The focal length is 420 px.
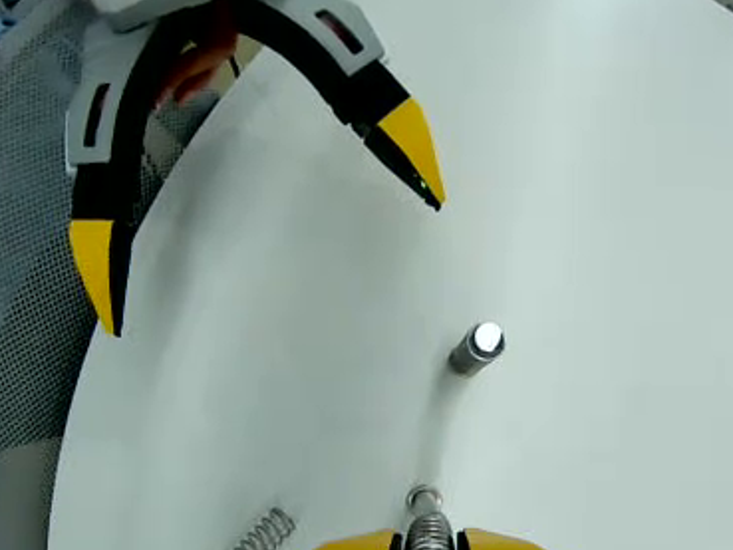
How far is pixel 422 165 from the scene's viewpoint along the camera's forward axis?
17.5 centimetres

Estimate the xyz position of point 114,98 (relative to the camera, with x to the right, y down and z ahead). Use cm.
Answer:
(-10.3, -7.4, 13.6)

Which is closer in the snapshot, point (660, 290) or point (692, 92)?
point (660, 290)

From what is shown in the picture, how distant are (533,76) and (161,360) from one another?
326 mm

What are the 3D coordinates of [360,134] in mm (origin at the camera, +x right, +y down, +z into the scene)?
(-4, -63, 180)

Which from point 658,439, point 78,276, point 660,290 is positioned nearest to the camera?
point 658,439

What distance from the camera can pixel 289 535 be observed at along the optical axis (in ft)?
0.60

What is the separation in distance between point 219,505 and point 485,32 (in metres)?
0.39

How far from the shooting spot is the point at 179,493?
197 mm

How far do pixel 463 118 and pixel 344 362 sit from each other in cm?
18.0

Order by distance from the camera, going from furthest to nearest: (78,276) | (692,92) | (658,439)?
1. (692,92)
2. (78,276)
3. (658,439)

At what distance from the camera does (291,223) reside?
0.813ft

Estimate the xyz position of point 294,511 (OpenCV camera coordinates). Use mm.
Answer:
(-41, 120, 191)

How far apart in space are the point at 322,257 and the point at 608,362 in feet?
0.57

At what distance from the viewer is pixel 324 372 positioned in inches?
8.48

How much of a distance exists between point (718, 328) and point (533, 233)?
0.15 meters

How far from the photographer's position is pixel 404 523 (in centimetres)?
18.5

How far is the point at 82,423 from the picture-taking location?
21.4 centimetres

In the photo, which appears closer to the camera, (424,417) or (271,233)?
(424,417)

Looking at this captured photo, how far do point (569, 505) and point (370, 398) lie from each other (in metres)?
0.12

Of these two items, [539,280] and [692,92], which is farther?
[692,92]

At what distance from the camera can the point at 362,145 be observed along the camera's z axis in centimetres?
26.5

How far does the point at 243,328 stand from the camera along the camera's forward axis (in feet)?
0.74
